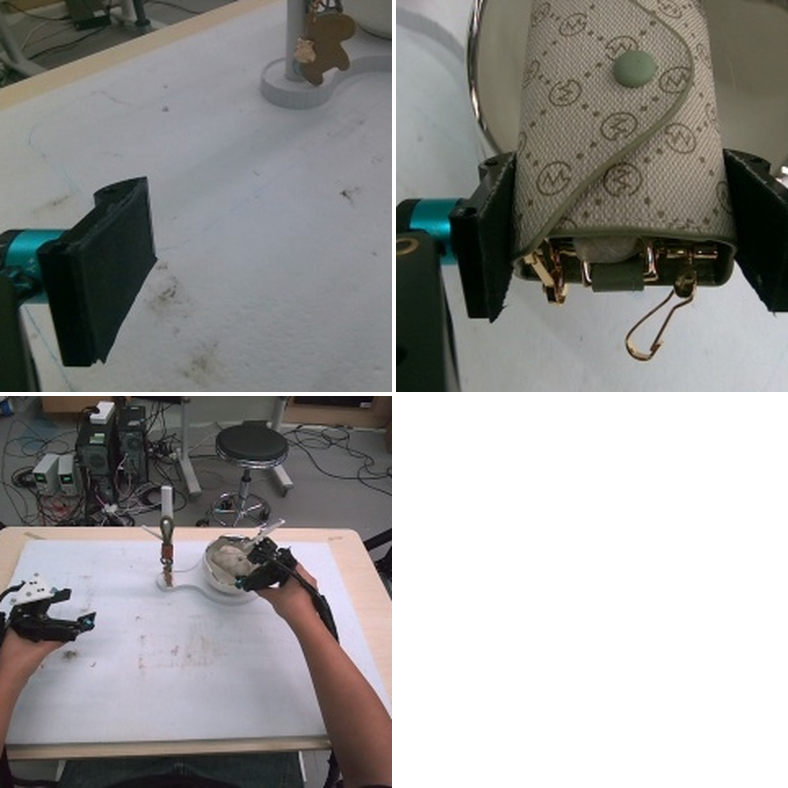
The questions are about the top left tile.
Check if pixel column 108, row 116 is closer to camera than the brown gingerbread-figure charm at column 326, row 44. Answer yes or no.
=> no
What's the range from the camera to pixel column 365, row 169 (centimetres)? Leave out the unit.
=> 22.4
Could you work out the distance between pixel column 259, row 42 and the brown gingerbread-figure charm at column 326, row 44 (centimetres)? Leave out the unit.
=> 14.2
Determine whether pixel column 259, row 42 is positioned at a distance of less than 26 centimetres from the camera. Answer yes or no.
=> no
